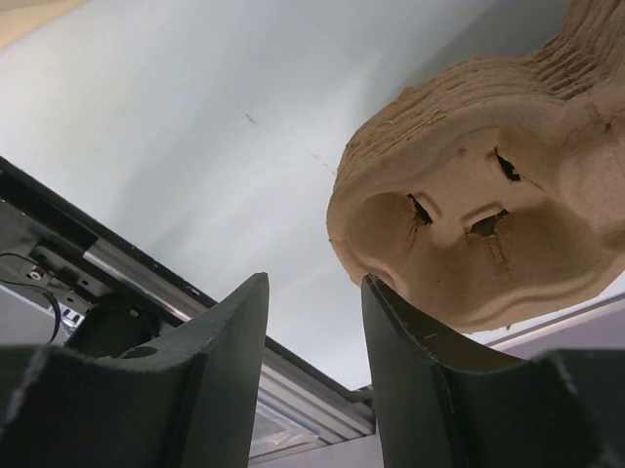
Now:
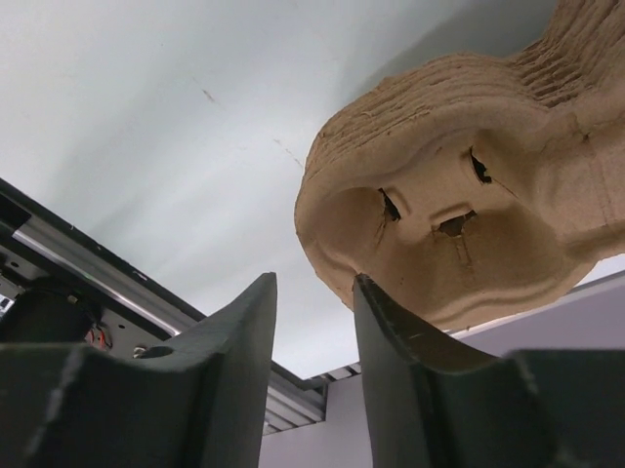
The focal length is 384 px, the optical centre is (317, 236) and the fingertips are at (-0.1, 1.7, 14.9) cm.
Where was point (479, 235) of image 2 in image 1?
[513, 233]
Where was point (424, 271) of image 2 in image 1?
[459, 272]
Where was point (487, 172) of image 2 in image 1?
[515, 169]
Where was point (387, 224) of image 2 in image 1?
[418, 228]
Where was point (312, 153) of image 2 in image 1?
[341, 164]
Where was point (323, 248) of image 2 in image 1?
[356, 254]
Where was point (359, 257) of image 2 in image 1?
[392, 261]
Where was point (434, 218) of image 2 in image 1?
[465, 220]
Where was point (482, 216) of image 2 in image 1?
[515, 215]
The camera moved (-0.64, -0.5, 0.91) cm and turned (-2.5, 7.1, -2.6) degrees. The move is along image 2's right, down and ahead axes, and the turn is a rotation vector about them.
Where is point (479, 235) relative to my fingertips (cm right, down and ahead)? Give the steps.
In image 1: (513, 233)
Lens distortion: small
With the camera's turn undone = (513, 233) rotated by (2.5, -7.1, 2.6) degrees = (457, 224)
Shift in x = 457 - 479 = -22 px
Pixels from centre = 457 - 317 = 140 px
Depth = (focal length * move right - pixels from centre * move ahead) / shift = (384 * (-0.64) - 140 * 0.91) / (-22) = (-245.76 - 127.4) / (-22) = -373.16 / (-22) = 17.0 cm
Right of the camera = (x - centre x) * depth / focal length = (479 - 317) * 17.0 / 384 = 7.2 cm
Down from the camera = (y - centre y) * depth / focal length = (235 - 236) * 17.0 / 384 = 0.0 cm
From the fingertips = (right, down, depth) - fingertips = (7.2, 0.0, 17.0) - (-0.1, 1.7, 14.9) = (7.3, -1.7, 2.1) cm
Between the fingers? no
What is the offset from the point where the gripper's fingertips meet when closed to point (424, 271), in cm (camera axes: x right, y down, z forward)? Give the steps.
In image 1: (459, 272)
Lens distortion: small
With the camera's turn undone = (459, 272) rotated by (2.5, -7.1, 2.6) degrees = (405, 259)
Shift in x = 405 - 424 = -19 px
Pixels from centre = 405 - 317 = 88 px
Depth = (focal length * move right - pixels from centre * move ahead) / shift = (384 * (-0.64) - 88 * 0.91) / (-19) = (-245.76 - 80.08) / (-19) = -325.84 / (-19) = 17.1 cm
Right of the camera = (x - centre x) * depth / focal length = (424 - 317) * 17.1 / 384 = 4.8 cm
Down from the camera = (y - centre y) * depth / focal length = (271 - 236) * 17.1 / 384 = 1.6 cm
From the fingertips = (right, down, depth) - fingertips = (4.8, 1.6, 17.1) - (-0.1, 1.7, 14.9) = (4.9, -0.1, 2.2) cm
Between the fingers? no
